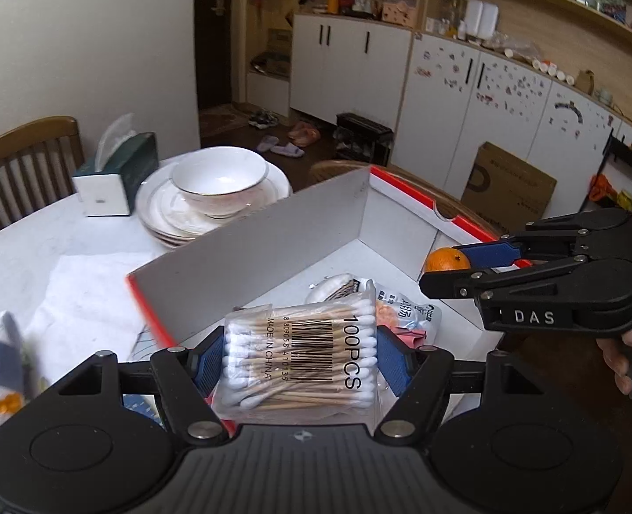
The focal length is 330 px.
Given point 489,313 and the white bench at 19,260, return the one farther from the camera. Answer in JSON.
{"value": "white bench at 19,260"}
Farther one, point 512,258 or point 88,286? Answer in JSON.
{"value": "point 88,286"}
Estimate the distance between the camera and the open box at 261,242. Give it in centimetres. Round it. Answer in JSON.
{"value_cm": 30}
